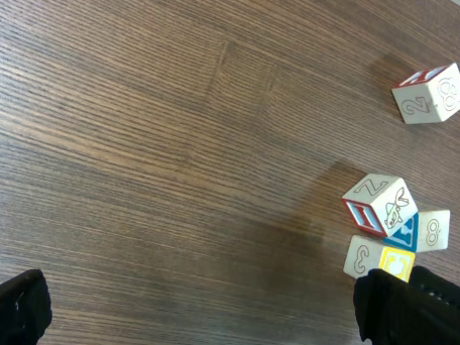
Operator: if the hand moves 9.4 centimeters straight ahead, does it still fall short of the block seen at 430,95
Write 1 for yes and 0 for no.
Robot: 1
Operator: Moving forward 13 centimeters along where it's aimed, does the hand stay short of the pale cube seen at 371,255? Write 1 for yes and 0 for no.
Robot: 0
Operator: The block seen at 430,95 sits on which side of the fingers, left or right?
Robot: right
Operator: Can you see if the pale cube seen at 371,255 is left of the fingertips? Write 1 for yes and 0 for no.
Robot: 0
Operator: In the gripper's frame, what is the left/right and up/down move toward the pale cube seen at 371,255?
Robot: 11.0 centimeters right / 7.4 centimeters down
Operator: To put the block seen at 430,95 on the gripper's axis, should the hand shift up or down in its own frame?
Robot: up
